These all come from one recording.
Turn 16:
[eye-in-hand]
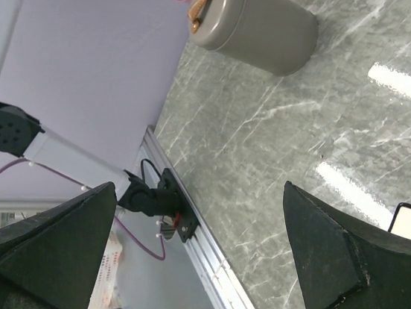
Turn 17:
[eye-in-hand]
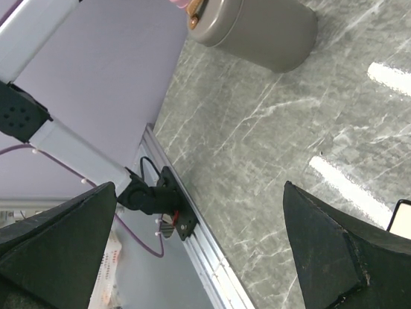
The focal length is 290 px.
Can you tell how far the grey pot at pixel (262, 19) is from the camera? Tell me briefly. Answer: 36.3cm, roughly.
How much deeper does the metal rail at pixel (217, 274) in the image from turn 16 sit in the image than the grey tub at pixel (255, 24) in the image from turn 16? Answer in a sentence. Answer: Depth difference is 18.9cm.
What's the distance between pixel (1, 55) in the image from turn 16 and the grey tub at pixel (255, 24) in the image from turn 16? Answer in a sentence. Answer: My estimate is 37.2cm.
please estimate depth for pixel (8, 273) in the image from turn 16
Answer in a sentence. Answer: Its depth is about 7.1cm.
